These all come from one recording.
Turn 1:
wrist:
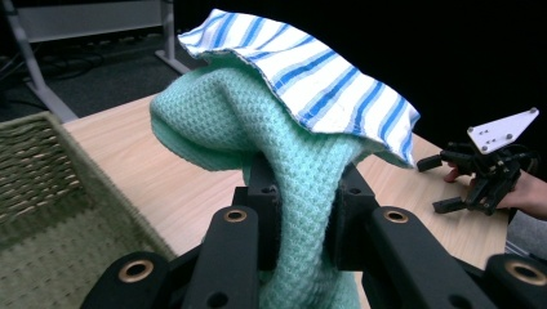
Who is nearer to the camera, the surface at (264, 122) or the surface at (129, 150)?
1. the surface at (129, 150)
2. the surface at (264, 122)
2
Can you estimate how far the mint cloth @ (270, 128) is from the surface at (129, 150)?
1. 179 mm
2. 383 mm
2
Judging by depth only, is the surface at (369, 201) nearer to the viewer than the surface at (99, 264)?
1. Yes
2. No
1
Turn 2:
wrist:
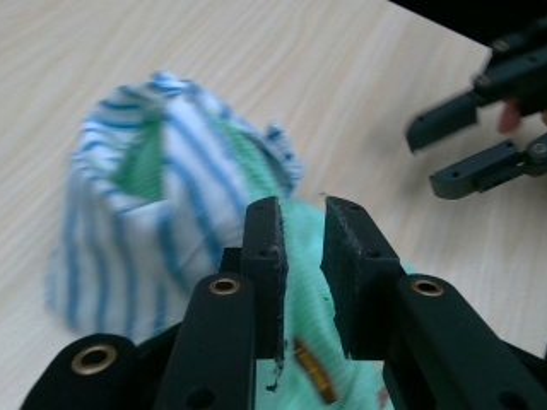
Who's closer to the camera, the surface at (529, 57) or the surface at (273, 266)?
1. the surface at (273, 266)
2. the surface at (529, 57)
1
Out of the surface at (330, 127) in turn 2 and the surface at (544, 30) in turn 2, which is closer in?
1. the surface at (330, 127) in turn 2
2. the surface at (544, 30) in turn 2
2
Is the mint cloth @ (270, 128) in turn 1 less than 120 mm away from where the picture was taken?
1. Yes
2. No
1
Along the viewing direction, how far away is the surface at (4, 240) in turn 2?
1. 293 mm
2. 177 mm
2
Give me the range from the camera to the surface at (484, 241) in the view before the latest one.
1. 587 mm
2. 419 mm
2
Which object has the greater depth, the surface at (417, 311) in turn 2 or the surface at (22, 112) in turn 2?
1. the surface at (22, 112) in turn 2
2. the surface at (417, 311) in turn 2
1
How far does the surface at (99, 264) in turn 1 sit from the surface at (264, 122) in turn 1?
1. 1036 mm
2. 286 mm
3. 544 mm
2
